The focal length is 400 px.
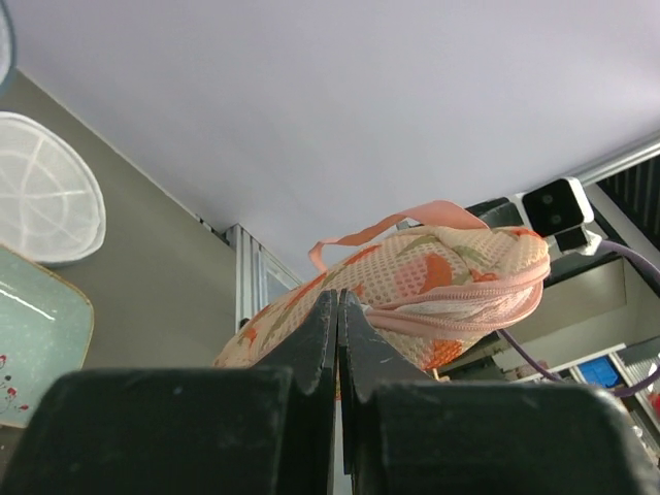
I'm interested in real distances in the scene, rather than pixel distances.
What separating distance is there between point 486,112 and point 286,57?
35.5 cm

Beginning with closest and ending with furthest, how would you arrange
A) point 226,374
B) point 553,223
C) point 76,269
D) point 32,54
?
1. point 226,374
2. point 553,223
3. point 76,269
4. point 32,54

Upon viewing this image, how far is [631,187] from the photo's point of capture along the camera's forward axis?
3.737m

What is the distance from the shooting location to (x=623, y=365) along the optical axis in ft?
10.444

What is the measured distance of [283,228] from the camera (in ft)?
2.735

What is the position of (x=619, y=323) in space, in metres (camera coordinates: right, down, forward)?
(2.705, 0.716, 3.795)

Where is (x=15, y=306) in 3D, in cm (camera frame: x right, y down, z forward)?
(-27.4, 5.0, 34.2)

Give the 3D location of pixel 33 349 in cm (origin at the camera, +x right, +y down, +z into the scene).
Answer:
(-25.8, 8.6, 34.0)

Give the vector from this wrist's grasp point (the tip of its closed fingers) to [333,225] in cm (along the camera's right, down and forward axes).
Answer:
(-0.4, -6.7, 70.2)

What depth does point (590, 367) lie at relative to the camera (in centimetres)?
328.4

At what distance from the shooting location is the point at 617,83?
2.261 ft

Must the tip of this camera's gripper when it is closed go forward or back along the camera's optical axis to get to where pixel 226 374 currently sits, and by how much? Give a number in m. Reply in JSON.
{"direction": "back", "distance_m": 0.115}

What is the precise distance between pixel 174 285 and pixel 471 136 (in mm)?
561

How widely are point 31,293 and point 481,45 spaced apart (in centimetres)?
64.7

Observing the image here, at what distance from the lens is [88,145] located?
1.705 ft

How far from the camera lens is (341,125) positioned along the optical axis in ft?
2.197

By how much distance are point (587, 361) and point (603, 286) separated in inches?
40.45

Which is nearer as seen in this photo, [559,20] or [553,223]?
[553,223]

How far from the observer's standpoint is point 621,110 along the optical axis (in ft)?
2.427

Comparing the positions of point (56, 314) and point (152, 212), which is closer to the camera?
point (56, 314)

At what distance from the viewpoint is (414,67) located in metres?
0.611

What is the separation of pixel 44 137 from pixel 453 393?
1.729 ft

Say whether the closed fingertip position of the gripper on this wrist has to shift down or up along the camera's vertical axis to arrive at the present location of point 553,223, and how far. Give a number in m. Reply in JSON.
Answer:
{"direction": "up", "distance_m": 0.040}

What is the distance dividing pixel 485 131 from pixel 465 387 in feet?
2.531

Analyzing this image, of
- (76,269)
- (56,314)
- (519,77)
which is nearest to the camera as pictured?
(56,314)

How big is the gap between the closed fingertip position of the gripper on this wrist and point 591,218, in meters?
0.276
